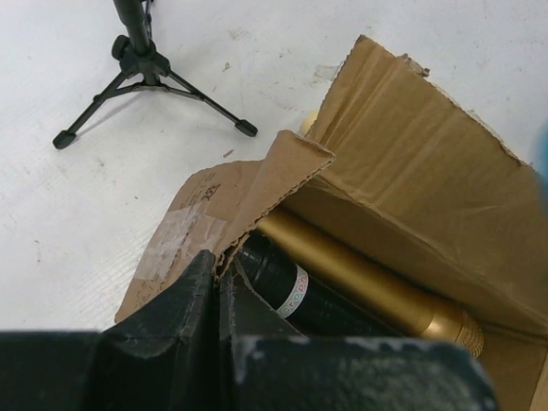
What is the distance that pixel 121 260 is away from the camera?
0.376 m

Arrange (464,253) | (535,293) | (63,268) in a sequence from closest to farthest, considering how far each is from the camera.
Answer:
(464,253)
(535,293)
(63,268)

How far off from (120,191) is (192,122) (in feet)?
0.325

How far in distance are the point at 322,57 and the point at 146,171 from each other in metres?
0.218

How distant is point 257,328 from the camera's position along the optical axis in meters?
0.079

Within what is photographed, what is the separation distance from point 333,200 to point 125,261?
240 mm

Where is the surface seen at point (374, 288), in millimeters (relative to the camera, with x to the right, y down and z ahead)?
(68, 57, 285)

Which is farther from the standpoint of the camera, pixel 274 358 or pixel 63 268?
pixel 63 268

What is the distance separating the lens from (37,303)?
35.8 centimetres

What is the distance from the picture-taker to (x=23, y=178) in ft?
1.227

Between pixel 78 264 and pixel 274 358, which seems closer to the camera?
pixel 274 358

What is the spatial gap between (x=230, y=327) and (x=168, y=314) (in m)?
0.015

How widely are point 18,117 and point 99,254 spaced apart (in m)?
0.161

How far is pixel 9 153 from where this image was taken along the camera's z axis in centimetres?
37.6

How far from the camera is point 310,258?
0.879 ft

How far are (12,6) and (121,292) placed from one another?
0.317 m

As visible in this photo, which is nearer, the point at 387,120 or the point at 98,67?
the point at 387,120

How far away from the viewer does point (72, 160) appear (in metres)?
0.384

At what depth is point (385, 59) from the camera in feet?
0.583

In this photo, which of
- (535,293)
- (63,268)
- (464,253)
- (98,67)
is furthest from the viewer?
(98,67)

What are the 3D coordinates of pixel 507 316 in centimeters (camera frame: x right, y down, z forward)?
(15.8, 7.5, 29.1)

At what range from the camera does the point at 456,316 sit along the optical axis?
31.0 cm

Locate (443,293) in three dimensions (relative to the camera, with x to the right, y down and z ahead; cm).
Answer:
(11.8, 6.2, 29.8)
